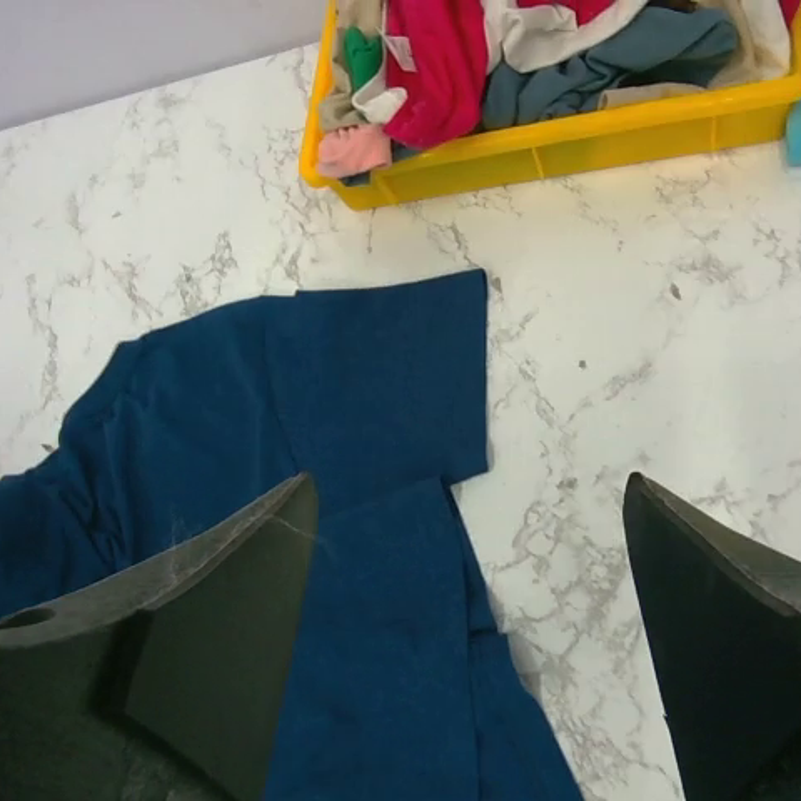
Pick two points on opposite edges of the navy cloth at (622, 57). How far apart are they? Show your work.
Actual span: about 16.1 cm
Opposite edges: (488, 87), (736, 33)
Span in pixels = sqrt((736 - 488)^2 + (87 - 33)^2) = 254 px
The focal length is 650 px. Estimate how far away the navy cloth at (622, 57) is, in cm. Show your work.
Depth = focal length * actual span / span in pixels = 650 * 16.1 / 254 = 41.2 cm
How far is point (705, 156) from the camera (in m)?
0.473
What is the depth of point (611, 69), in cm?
43.1
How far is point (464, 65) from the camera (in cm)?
43.2
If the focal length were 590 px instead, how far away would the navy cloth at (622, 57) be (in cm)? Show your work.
Depth = focal length * actual span / span in pixels = 590 * 16.1 / 254 = 37.4 cm
